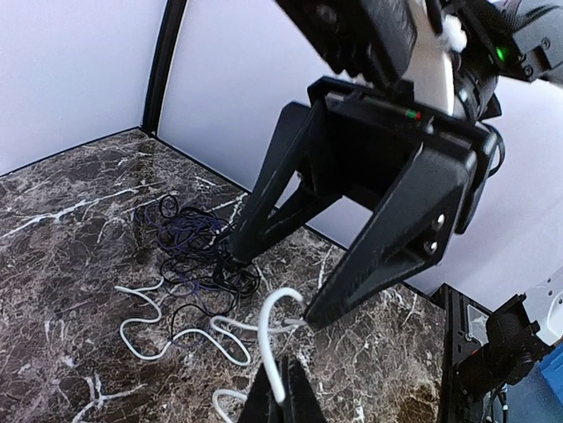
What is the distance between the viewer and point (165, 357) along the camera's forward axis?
10.17 inches

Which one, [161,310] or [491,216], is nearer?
[161,310]

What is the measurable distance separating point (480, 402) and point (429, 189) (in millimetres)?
406

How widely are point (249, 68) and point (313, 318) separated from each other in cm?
50.9

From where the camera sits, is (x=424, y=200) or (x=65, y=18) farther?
(x=65, y=18)

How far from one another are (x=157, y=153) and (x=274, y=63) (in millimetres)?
273

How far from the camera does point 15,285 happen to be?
0.784ft

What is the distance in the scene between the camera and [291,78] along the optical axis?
487mm

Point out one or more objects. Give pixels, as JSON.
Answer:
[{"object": "white cable", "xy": [266, 330]}]

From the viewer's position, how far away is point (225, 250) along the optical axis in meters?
0.399

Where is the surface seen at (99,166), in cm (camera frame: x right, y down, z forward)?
(-29.6, -7.9, 45.0)

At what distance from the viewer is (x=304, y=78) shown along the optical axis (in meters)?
0.477

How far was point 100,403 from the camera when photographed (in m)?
0.197

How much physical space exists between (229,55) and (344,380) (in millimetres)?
557

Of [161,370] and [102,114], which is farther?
[102,114]

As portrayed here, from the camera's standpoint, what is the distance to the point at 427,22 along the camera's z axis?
0.081 m

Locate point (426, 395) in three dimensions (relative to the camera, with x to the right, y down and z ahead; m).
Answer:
(0.193, 0.232, 0.302)

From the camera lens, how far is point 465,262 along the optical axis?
0.478m
